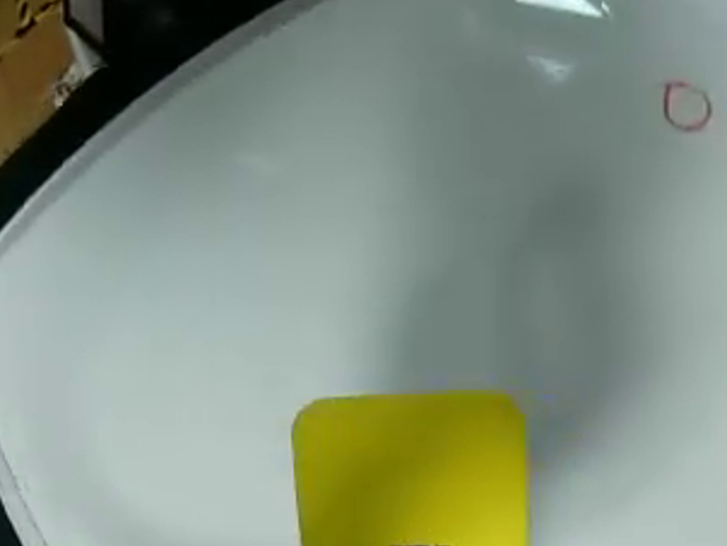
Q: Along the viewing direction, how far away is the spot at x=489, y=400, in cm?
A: Looks like 9 cm.
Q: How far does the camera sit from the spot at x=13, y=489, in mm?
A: I'd estimate 197 mm.
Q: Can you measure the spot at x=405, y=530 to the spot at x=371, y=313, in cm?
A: My estimate is 11 cm.
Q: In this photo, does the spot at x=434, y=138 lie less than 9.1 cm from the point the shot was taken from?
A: No
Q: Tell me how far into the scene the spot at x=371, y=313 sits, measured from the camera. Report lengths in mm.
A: It's 190 mm away.
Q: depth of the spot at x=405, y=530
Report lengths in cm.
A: I'd estimate 9 cm.
